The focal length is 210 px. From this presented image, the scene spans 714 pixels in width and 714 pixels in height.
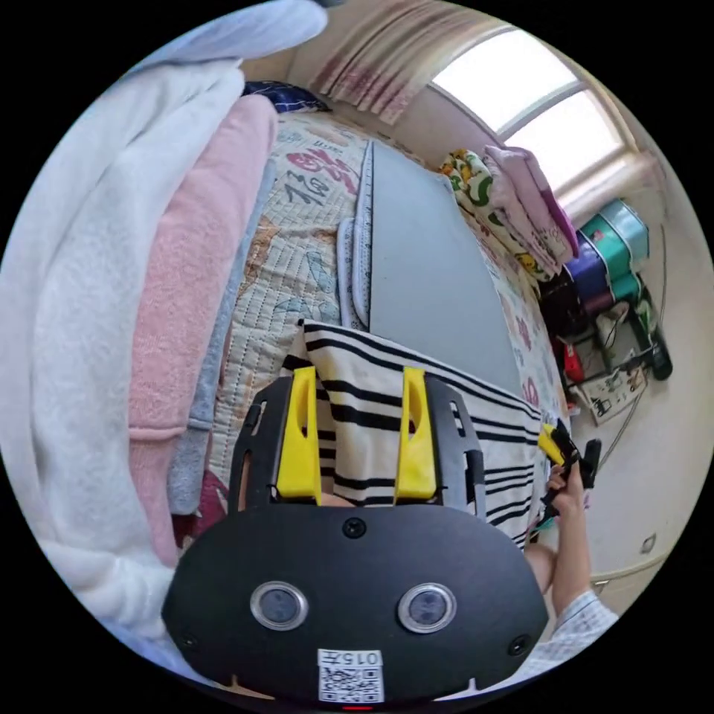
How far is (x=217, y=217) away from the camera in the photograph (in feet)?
0.303

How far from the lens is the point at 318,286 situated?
0.316 m

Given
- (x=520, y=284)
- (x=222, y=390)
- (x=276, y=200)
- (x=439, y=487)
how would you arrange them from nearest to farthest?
(x=439, y=487) < (x=222, y=390) < (x=276, y=200) < (x=520, y=284)

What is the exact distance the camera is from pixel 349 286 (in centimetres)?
34.0

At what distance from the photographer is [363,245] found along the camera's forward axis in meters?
0.375

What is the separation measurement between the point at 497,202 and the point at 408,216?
0.958 m

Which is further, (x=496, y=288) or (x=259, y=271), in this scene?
(x=496, y=288)

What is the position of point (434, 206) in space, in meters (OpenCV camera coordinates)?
(0.318, -0.662, 0.698)

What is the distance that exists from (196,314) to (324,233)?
1.180 ft

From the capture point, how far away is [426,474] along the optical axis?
0.065 meters

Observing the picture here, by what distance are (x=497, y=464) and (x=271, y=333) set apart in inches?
18.24

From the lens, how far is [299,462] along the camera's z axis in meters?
0.069

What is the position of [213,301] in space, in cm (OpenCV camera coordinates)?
(-9.1, -3.9, 10.8)

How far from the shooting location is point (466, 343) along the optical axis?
0.441 meters

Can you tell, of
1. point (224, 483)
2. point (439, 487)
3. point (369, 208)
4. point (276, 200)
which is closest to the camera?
point (439, 487)

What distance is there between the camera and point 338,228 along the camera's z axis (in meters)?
0.382

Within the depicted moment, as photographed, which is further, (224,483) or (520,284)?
(520,284)

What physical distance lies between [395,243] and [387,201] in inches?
8.40

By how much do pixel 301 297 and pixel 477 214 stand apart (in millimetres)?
1464

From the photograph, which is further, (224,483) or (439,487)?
(224,483)

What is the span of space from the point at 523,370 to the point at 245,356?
890 millimetres

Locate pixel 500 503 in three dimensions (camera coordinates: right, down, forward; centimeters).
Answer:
(29.0, 28.6, 31.4)

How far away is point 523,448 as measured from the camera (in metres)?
0.400
